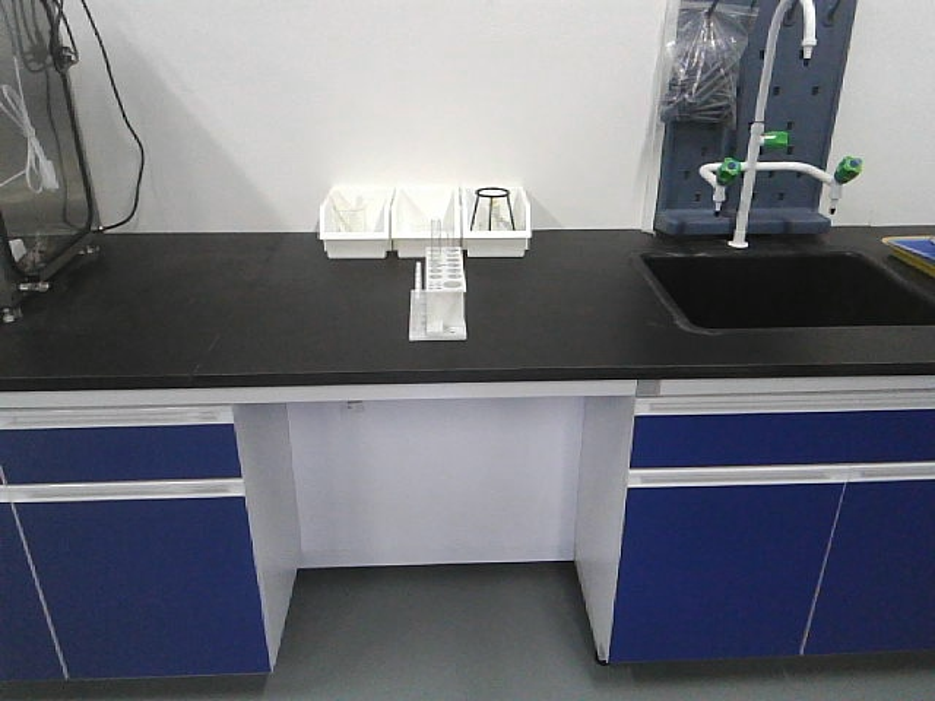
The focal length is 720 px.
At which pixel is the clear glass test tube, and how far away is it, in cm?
(440, 225), 178.4 cm
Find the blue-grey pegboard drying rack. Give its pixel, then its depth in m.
(704, 167), 1.700 m
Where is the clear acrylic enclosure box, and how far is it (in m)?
(47, 219), 1.742 m
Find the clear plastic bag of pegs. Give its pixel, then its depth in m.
(707, 38), 1.611 m
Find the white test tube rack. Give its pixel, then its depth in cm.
(439, 298), 123.8 cm
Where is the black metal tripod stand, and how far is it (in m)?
(490, 193), 1.744 m
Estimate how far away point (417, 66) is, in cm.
165.0
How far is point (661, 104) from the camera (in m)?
1.658
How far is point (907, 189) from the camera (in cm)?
177.6
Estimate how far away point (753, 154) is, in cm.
162.3
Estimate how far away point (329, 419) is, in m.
1.596
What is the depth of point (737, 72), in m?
1.628
